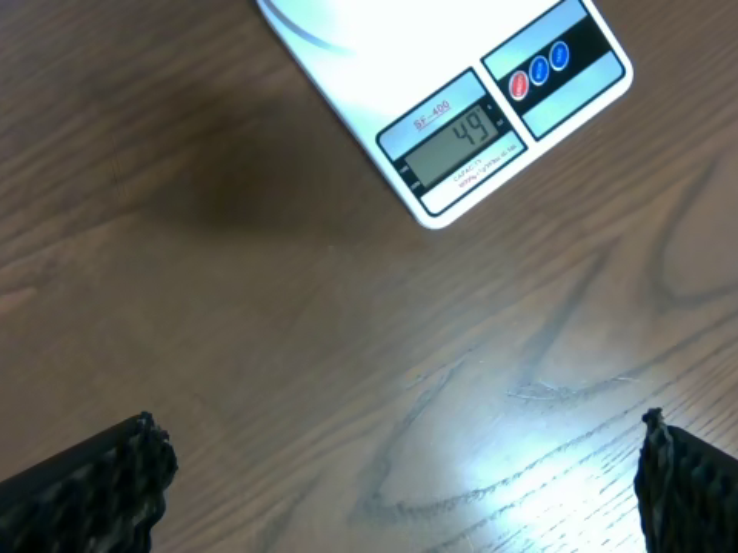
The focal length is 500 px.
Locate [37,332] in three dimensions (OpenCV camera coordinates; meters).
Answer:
(-0.185, 0.032, 0.294)

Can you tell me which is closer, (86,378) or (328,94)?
(328,94)

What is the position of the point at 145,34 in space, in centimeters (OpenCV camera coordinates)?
(-13.0, -14.1, 30.0)

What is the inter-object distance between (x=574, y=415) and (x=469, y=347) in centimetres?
7.2

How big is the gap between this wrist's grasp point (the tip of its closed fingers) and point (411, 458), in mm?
200

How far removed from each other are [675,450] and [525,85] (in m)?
0.24

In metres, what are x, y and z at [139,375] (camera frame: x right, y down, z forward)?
(-0.128, 0.056, 0.290)

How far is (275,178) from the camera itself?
292mm

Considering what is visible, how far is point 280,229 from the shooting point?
291 mm

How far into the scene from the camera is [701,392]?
0.905ft

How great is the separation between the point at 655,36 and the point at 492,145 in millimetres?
128

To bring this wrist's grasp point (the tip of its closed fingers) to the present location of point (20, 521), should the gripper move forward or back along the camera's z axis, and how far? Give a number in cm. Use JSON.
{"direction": "back", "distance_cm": 2.9}

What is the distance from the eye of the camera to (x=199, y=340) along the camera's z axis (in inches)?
11.40

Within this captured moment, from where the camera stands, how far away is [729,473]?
6.8 centimetres

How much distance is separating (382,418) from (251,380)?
7.7 cm

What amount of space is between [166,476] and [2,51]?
1.031 feet

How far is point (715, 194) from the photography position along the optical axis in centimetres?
28.1

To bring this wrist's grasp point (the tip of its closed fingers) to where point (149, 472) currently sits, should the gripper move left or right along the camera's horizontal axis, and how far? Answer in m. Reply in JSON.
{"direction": "left", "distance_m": 0.045}

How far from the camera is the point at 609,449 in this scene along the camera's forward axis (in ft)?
0.91

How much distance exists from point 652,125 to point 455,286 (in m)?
0.15

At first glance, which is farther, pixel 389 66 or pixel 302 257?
pixel 302 257

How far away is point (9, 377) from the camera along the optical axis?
29.3 cm

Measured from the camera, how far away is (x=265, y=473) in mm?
284

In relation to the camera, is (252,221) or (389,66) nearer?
(389,66)

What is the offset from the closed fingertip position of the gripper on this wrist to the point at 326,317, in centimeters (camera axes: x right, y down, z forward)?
(-3.0, -1.1, 19.2)
